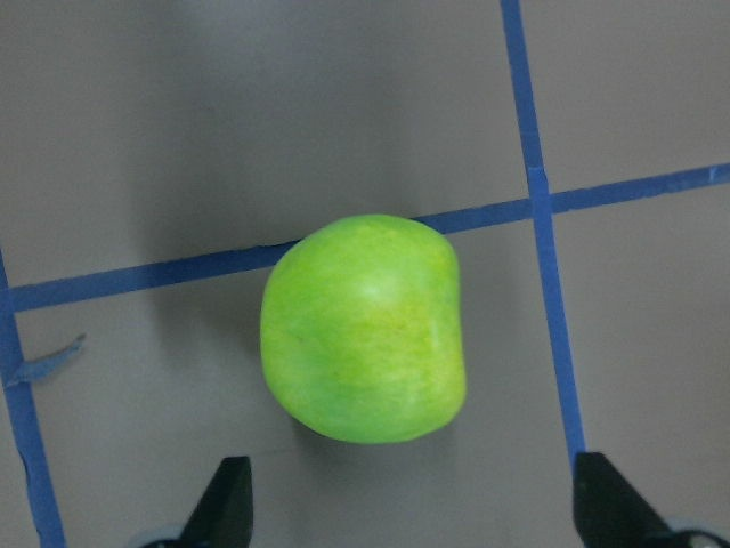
### Estimate depth: the spot at [106, 387]. Give it in mm.
approx. 220 mm

### Find the depth of the spot at [454, 201]. Give it in mm.
approx. 247 mm

### Distance of the spot at [418, 102] from the lens, in mm?
approx. 242 mm

### Estimate the distance between the camera and the spot at [290, 468]. Give it in mm.
approx. 237 mm

### Camera distance of the spot at [35, 258], in mm?
approx. 214 mm

### Is the spot at [406, 315] out past 300 mm from the camera?
no

